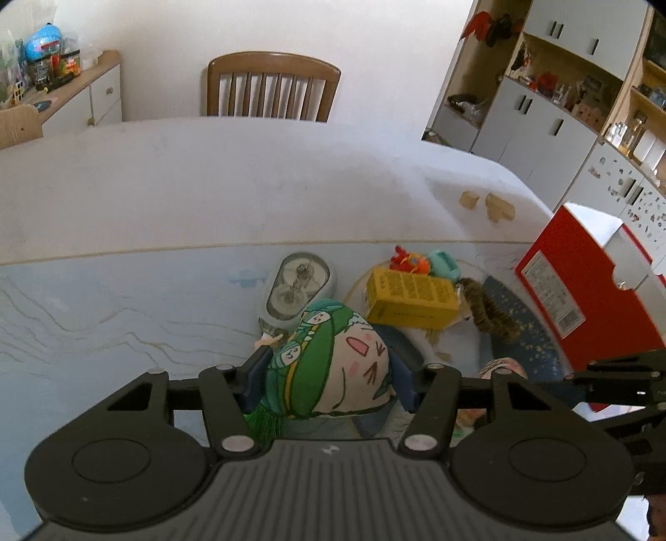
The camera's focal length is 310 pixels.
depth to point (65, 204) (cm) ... 24.9
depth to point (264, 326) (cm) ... 20.8
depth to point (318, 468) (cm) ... 5.3
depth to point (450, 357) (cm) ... 23.6
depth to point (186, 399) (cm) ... 9.0
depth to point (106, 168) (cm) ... 30.1
